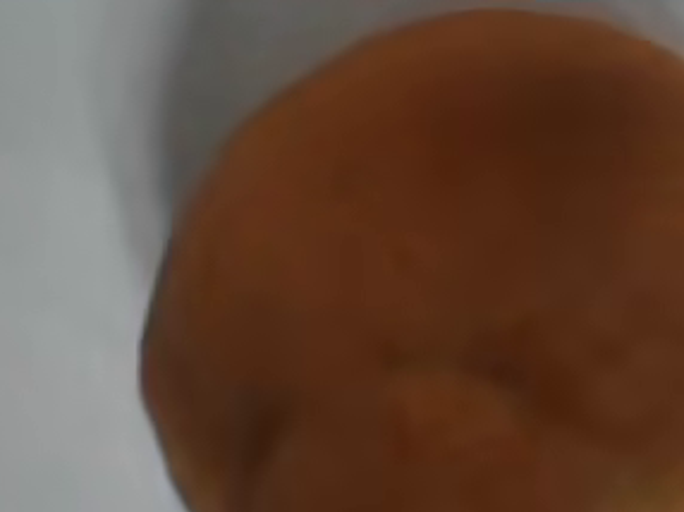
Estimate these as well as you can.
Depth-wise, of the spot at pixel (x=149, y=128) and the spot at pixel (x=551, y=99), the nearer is the spot at pixel (x=551, y=99).
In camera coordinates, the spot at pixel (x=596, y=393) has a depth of 0.131 m.
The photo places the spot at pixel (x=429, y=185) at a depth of 0.142 m.
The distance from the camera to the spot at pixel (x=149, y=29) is 0.183 m.
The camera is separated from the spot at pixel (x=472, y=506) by 0.121 m.
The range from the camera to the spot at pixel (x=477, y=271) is 0.136 m.
